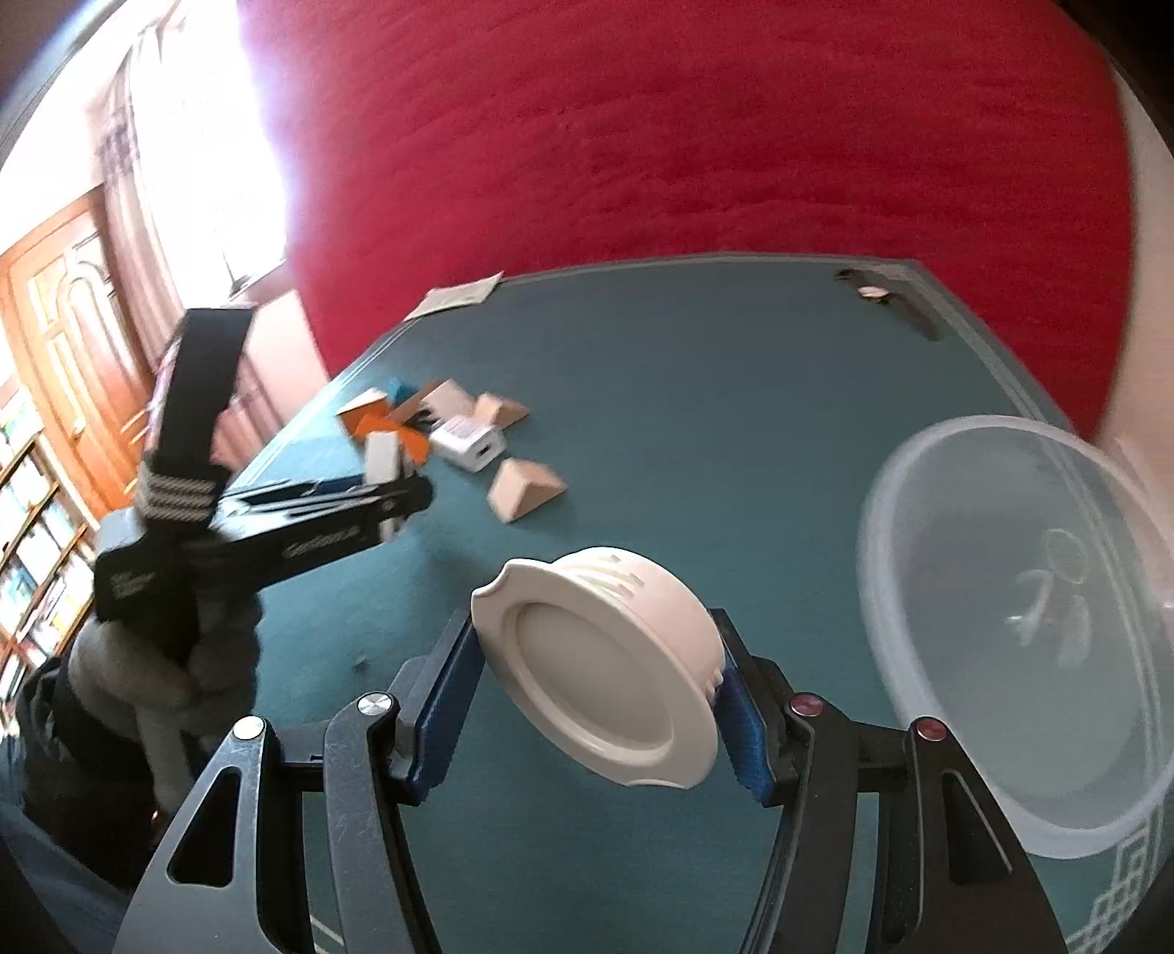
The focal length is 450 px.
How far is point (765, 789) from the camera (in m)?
0.060
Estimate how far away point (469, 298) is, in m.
0.608
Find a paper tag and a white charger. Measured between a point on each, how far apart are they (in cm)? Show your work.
Paper tag: at (475, 293), depth: about 61.6 cm
White charger: at (467, 442), depth: about 28.4 cm
Gap in the image plane: about 28.5 cm
Depth gap = 61.6 - 28.4 = 33.2 cm
Straight-line distance = sqrt(gap in the image plane^2 + depth gap^2) = sqrt(28.5^2 + 33.2^2) = 43.8 cm
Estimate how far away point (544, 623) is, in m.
0.100
